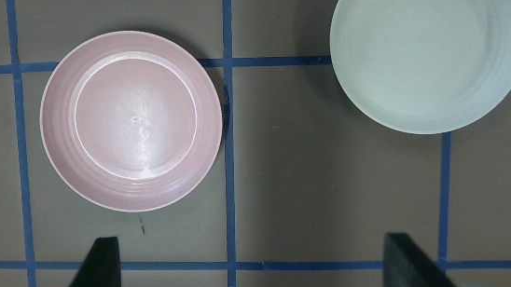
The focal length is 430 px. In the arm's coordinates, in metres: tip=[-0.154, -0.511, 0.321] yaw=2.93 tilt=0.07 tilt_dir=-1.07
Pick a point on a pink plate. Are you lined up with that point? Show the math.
Pink plate: pixel (131, 120)
Spot straight below the gripper: (241, 120)
Gap right in the image ~ -0.127 m
Gap up in the image ~ 0.003 m
Image right, in the arm's axes = (cos(yaw), sin(yaw)) = (cos(2.93), sin(2.93)) = (-0.978, 0.210)
Image up, in the arm's axes = (-sin(yaw), cos(yaw)) = (-0.210, -0.978)
Move = gap right * image right + gap up * image up = -0.127 * (-0.978, 0.210) + 0.003 * (-0.210, -0.978) = (0.124, -0.030) m
Goal = tip + move = (-0.154, -0.511) + (0.124, -0.030) = (-0.030, -0.541) m
Distance to move = sqrt(0.124**2 + (-0.030)**2) = 0.128 m
Lined up (within 0.02 m)? 0.128 >= 0.02, so no
